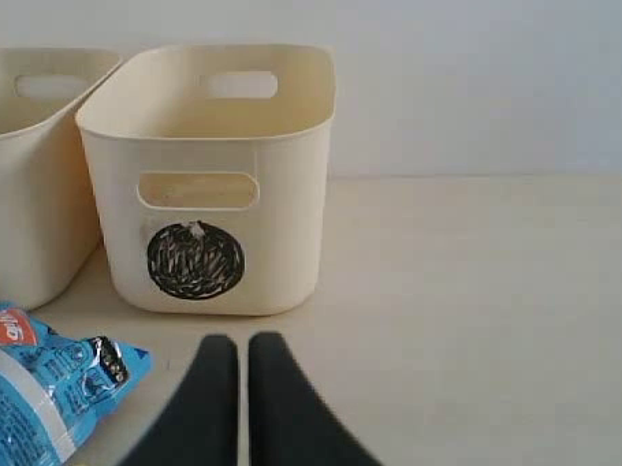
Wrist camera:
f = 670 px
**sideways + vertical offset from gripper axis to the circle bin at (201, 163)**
It's 2.4 cm to the left and 5.3 cm down.

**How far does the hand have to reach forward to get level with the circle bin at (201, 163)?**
29.9 cm in the pointing direction.

